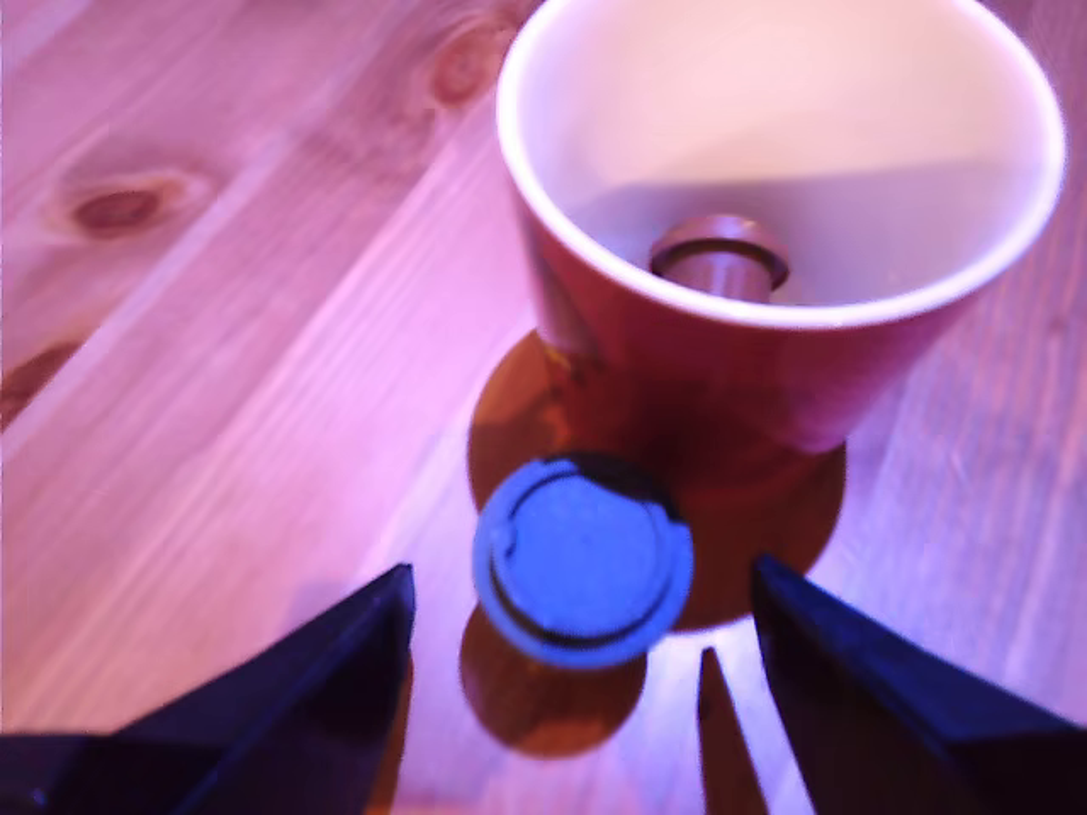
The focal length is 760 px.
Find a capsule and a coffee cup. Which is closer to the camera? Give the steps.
Capsule: at (581, 557), depth ≈ 12.4 cm
Coffee cup: at (773, 204), depth ≈ 17.2 cm
Comparison: 12.4 < 17.2
Answer: capsule
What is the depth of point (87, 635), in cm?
15.6
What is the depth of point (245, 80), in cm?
23.4
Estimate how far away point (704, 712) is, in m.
0.149
